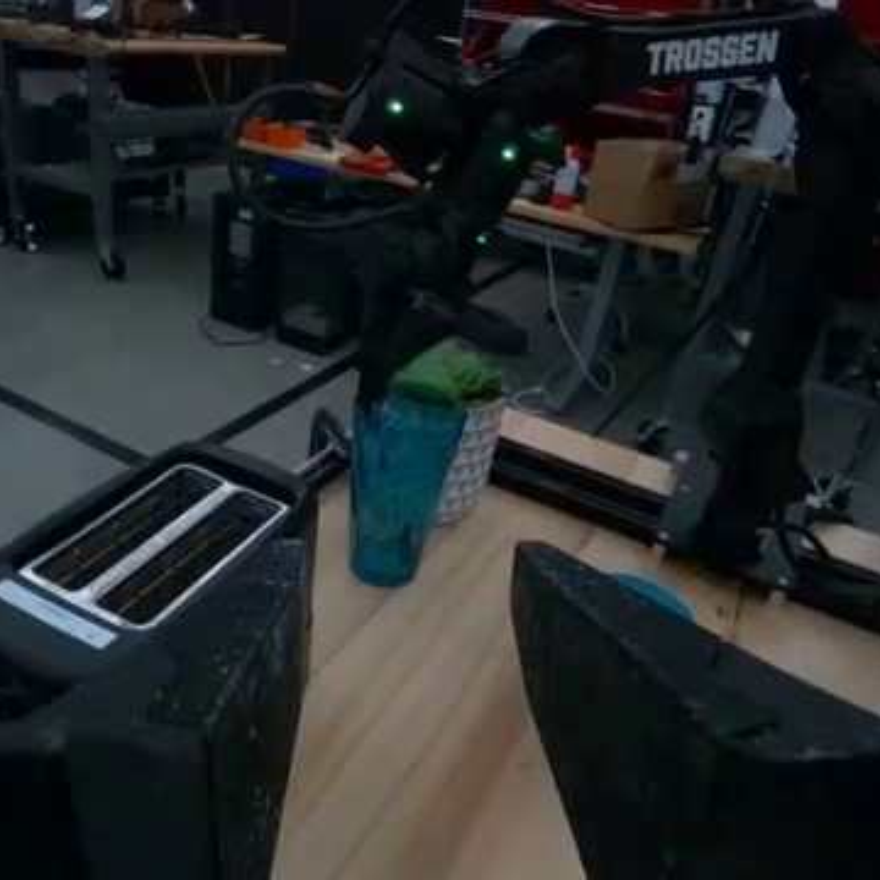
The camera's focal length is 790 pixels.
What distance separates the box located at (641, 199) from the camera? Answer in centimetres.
259.6
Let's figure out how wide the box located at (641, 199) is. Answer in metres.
0.368
